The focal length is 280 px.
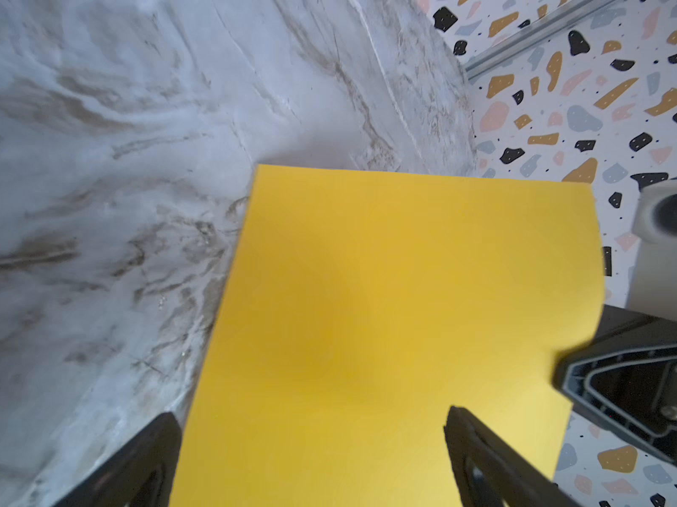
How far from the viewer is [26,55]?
112 millimetres

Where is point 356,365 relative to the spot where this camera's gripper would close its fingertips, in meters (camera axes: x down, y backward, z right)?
(-0.003, -0.049, 0.018)

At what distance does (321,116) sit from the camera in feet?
0.84

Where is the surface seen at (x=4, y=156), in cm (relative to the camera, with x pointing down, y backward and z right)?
(-3.6, -10.2, -13.1)

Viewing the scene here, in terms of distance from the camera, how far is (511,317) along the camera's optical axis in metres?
0.14

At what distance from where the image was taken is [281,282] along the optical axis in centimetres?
16.0

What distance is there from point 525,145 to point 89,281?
0.77 metres

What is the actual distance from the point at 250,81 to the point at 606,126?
67.7 cm

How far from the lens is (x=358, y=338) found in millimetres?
145

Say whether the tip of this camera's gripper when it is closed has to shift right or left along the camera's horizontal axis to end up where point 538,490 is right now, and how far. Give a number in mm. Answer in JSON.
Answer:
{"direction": "right", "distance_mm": 51}

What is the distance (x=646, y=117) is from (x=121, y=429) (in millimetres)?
815

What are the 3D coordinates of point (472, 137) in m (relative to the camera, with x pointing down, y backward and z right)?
(-0.222, -0.624, 0.271)

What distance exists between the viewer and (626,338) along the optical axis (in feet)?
0.51

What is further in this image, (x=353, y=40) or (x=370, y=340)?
(x=353, y=40)

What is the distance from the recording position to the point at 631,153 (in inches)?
22.17

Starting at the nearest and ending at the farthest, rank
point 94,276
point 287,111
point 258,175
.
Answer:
point 94,276, point 258,175, point 287,111

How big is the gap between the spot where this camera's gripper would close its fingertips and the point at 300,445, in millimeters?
52

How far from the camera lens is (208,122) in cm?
17.1

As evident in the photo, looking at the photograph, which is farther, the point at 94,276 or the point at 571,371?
the point at 571,371

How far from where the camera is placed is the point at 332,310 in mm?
150

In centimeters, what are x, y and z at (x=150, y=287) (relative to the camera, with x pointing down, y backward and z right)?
(1.6, -13.5, -9.5)

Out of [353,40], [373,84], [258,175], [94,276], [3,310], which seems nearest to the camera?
[3,310]

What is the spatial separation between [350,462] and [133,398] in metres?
0.10

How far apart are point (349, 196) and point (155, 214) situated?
0.11 meters

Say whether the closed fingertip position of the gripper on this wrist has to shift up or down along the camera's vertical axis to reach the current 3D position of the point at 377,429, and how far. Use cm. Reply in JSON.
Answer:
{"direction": "down", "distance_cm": 2.2}

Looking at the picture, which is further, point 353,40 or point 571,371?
point 353,40

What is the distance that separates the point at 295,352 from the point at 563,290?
0.14 meters
